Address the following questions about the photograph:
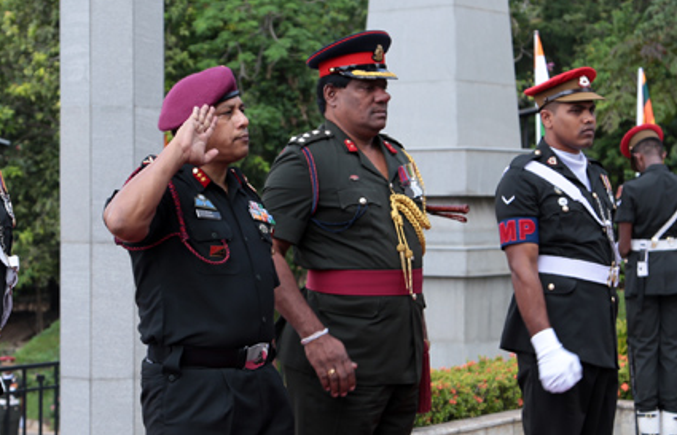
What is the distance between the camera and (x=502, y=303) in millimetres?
11245

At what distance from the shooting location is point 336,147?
4.97 metres

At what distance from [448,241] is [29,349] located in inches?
683

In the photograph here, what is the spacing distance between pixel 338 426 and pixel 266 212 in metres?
0.93

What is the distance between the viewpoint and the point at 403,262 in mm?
4914

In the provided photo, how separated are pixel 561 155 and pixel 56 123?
1875 centimetres

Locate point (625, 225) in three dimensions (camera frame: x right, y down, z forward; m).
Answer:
(2.13, 0.06, 9.81)

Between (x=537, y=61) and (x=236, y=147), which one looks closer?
(x=236, y=147)

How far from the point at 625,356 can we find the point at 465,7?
3352 mm

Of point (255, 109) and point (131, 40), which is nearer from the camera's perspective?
point (131, 40)

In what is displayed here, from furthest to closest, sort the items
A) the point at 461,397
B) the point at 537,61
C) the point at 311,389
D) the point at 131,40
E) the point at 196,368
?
the point at 537,61 > the point at 461,397 > the point at 131,40 > the point at 311,389 > the point at 196,368

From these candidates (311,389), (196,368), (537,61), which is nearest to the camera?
(196,368)

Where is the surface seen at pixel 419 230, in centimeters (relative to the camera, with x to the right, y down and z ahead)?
(31, 5, 504)

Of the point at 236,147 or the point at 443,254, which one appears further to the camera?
the point at 443,254

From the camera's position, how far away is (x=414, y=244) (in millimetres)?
5009

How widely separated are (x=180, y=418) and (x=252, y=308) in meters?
0.41

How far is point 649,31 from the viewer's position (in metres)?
23.6

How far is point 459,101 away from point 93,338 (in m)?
4.93

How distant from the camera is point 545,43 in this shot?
29011 mm

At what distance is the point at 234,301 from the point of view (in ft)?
13.2

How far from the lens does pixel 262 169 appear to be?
866 inches

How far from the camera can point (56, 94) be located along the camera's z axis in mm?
22265

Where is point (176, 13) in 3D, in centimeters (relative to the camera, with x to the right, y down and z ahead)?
(-281, -353, 2238)
